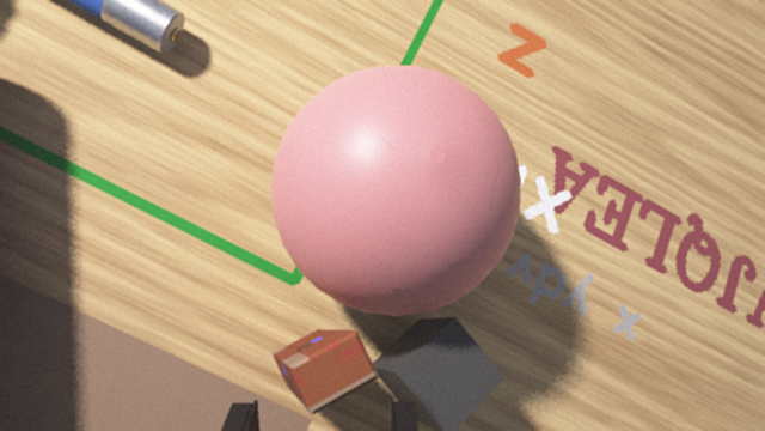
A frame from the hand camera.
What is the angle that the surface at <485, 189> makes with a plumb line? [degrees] about 67 degrees
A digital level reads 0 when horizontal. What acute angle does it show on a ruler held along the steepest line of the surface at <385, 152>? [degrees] about 23 degrees
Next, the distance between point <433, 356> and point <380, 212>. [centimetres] about 5 centimetres
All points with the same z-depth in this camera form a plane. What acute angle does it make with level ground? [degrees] about 18 degrees
